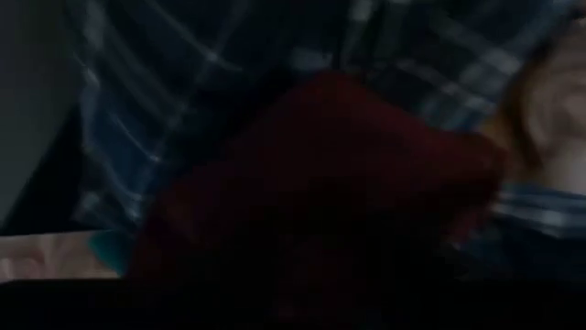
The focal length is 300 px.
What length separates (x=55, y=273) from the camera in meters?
0.185

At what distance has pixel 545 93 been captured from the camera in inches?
8.23

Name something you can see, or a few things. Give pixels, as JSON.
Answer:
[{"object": "maroon garment", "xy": [320, 184]}]
